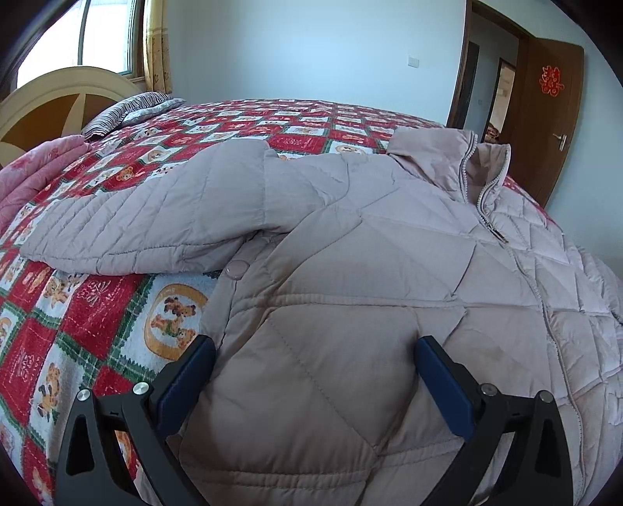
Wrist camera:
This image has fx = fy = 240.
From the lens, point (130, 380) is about 93 mm away.
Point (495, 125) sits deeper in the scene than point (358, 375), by 2416 mm.
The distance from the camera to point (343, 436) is 75 mm.
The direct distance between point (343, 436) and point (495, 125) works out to 4478 mm.
